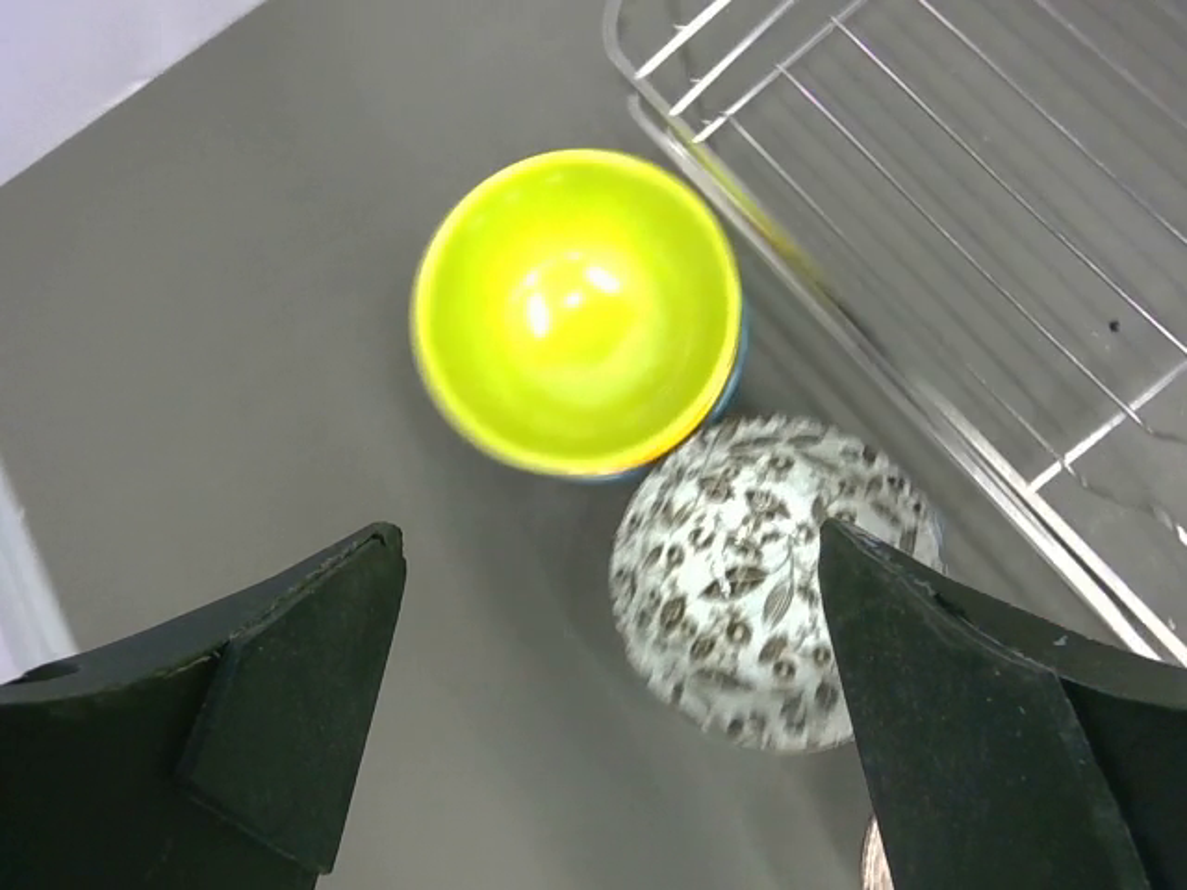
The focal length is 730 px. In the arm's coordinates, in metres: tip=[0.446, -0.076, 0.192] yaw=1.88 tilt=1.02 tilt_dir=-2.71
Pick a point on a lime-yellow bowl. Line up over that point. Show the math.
Lime-yellow bowl: at (579, 295)
Where the gripper would land: (673, 542)
Offset right in the image ≈ -0.034 m
Offset up in the image ≈ 0.093 m
Image right, in the arm's axes = (cos(yaw), sin(yaw)) = (cos(1.88), sin(1.88)) = (-0.304, 0.953)
Image up, in the arm's axes = (-sin(yaw), cos(yaw)) = (-0.953, -0.304)
Move = offset right × image right + offset up × image up = -0.034 × (-0.304, 0.953) + 0.093 × (-0.953, -0.304) = (-0.078, -0.061) m
Goal = tip + move = (0.446, -0.076) + (-0.078, -0.061) = (0.368, -0.137) m
Distance to move = √((-0.078)² + (-0.061)²) = 0.099 m
Lined up before moving (within 0.02 m)? 0.099 ≥ 0.02, so no
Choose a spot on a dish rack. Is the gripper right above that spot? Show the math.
Dish rack: at (954, 175)
Where the gripper would land: (673, 542)
Offset right in the image ≈ 0.117 m
Offset up in the image ≈ 0.156 m
Image right, in the arm's axes = (cos(yaw), sin(yaw)) = (cos(1.88), sin(1.88)) = (-0.304, 0.953)
Image up, in the arm's axes = (-sin(yaw), cos(yaw)) = (-0.953, -0.304)
Move = offset right × image right + offset up × image up = 0.117 × (-0.304, 0.953) + 0.156 × (-0.953, -0.304) = (-0.184, 0.064) m
Goal = tip + move = (0.446, -0.076) + (-0.184, 0.064) = (0.262, -0.012) m
Distance to move = √((-0.184)² + 0.064²) = 0.195 m
Lined up (within 0.02 m)? 0.195 ≥ 0.02, so no
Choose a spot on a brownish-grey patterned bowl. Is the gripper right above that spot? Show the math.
Brownish-grey patterned bowl: at (714, 588)
Where the gripper would land: (673, 542)
Offset right in the image ≈ 0.015 m
Offset up in the image ≈ -0.016 m
Image right, in the arm's axes = (cos(yaw), sin(yaw)) = (cos(1.88), sin(1.88)) = (-0.304, 0.953)
Image up, in the arm's axes = (-sin(yaw), cos(yaw)) = (-0.953, -0.304)
Move = offset right × image right + offset up × image up = 0.015 × (-0.304, 0.953) + (-0.016) × (-0.953, -0.304) = (0.011, 0.019) m
Goal = tip + move = (0.446, -0.076) + (0.011, 0.019) = (0.457, -0.057) m
Distance to move = √(0.011² + 0.019²) = 0.022 m
Lined up (within 0.02 m)? 0.022 ≥ 0.02, so no
